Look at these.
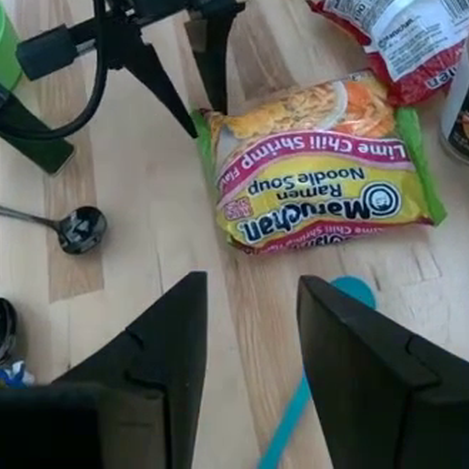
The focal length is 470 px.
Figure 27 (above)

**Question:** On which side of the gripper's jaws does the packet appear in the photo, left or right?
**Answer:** right

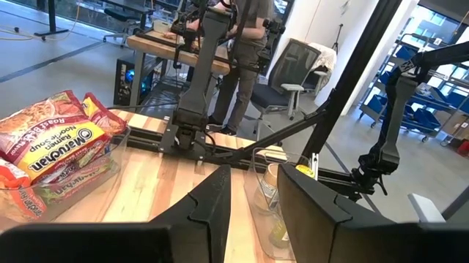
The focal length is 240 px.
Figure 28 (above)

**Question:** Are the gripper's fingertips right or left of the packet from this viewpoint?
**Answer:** right

